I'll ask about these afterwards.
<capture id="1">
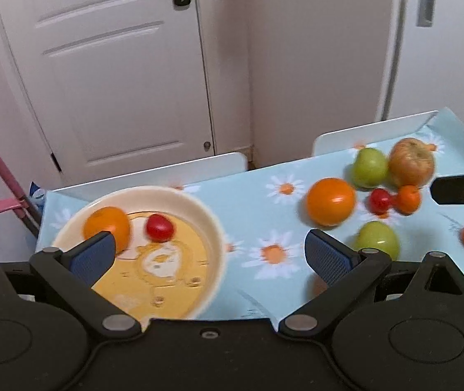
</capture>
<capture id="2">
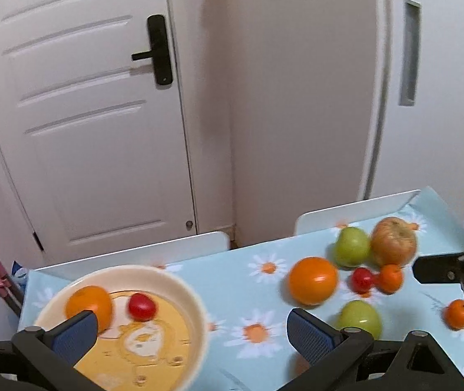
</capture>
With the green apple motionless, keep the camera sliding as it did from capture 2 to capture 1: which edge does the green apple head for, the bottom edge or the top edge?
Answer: the top edge
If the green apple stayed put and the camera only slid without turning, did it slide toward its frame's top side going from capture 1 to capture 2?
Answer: yes
